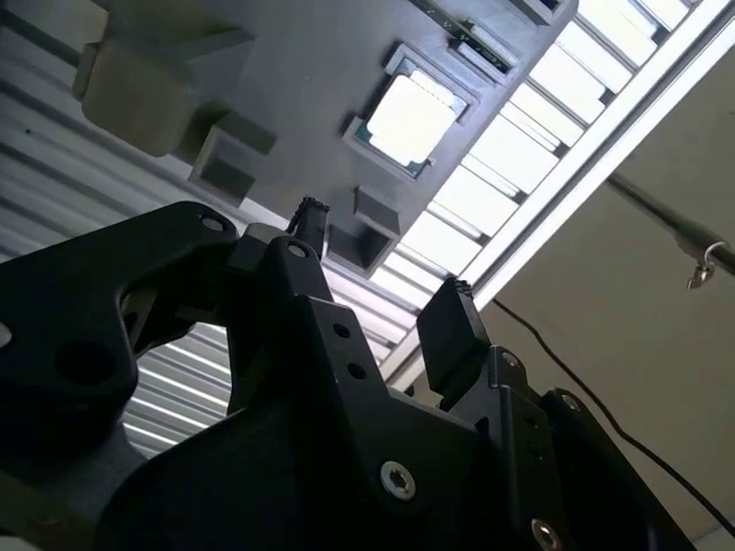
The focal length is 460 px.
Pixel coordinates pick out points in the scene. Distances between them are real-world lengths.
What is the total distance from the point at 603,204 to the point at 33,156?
1.231m

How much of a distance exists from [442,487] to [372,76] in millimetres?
249

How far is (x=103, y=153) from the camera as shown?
0.296 meters

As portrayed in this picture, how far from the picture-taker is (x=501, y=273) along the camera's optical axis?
34.6cm

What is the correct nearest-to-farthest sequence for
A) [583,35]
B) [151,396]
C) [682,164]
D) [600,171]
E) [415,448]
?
[415,448] → [583,35] → [600,171] → [151,396] → [682,164]

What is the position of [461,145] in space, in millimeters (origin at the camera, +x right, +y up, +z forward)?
(60, 83, 289)

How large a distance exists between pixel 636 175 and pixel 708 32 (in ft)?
3.379

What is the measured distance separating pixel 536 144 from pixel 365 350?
260 millimetres

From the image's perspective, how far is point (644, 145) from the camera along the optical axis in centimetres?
112.1

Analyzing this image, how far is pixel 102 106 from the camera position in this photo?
143 millimetres

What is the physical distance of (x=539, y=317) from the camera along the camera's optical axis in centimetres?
137.9

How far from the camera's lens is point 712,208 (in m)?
1.210

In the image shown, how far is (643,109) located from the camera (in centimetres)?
28.5

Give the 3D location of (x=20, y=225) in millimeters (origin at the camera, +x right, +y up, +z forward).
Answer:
(-248, 35, 321)

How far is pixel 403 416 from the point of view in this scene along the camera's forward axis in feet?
0.249

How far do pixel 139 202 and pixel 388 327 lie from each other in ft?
0.685

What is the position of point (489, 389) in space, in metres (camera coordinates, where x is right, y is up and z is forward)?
(0.028, -0.026, 0.104)

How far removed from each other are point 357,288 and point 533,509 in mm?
288

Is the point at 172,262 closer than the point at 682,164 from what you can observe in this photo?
Yes

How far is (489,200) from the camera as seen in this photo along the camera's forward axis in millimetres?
317

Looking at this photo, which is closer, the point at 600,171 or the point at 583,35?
the point at 583,35

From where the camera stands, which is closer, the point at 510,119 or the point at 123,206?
the point at 510,119

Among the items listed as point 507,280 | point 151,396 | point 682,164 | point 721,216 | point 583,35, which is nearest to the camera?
point 583,35
